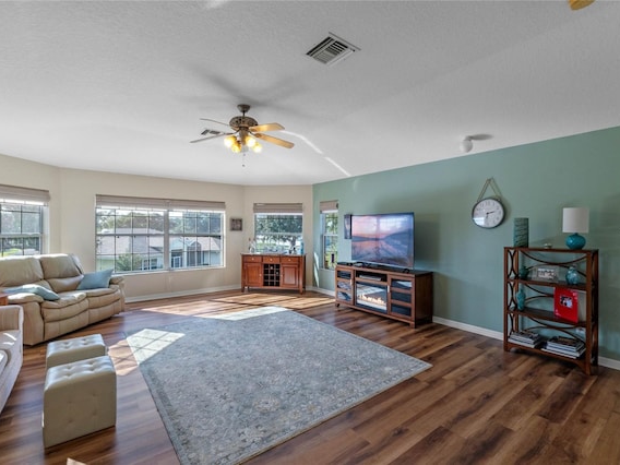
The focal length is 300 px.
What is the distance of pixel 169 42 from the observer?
2004mm

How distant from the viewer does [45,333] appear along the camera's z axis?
144 inches

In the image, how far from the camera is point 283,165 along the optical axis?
5.37m

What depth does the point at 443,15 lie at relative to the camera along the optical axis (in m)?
1.76

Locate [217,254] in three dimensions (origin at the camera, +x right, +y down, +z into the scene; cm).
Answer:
(-211, 51, 690)

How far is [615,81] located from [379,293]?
11.6 ft

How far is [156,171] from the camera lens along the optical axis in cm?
563

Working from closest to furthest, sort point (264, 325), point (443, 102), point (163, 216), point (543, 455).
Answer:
point (543, 455)
point (443, 102)
point (264, 325)
point (163, 216)

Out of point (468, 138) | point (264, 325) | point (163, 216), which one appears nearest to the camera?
point (468, 138)

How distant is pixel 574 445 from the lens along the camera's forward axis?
6.54ft

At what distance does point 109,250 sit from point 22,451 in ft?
14.2

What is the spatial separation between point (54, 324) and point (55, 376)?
2.12m

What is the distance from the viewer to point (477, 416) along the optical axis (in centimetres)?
229

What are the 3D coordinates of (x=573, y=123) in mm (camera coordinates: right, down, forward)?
(2695, -1109, 3062)

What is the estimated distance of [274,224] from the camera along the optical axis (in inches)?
280

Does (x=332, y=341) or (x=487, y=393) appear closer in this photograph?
(x=487, y=393)

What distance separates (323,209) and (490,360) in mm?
4171

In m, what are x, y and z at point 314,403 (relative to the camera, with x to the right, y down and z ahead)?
(0.04, 1.39, 2.45)

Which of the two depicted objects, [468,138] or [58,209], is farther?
[58,209]

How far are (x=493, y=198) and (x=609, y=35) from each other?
2245 mm

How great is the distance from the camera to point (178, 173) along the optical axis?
18.9 ft

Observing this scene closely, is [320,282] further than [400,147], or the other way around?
[320,282]

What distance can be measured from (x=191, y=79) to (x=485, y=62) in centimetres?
229
